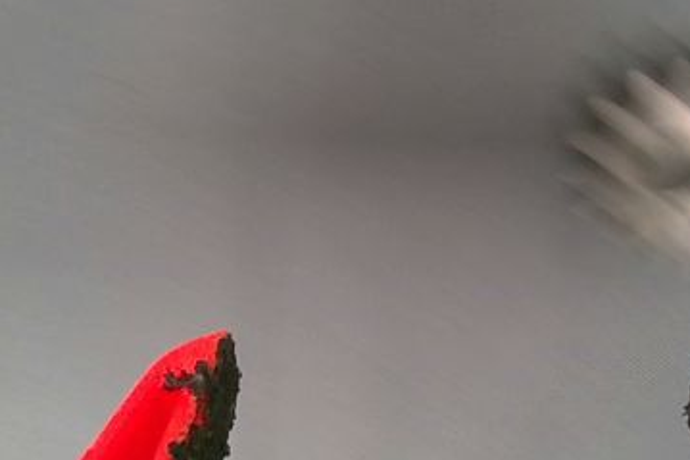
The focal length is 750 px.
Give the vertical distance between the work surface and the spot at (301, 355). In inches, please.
approx. 0.0 inches

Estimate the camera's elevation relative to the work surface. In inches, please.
approx. 6.2 inches

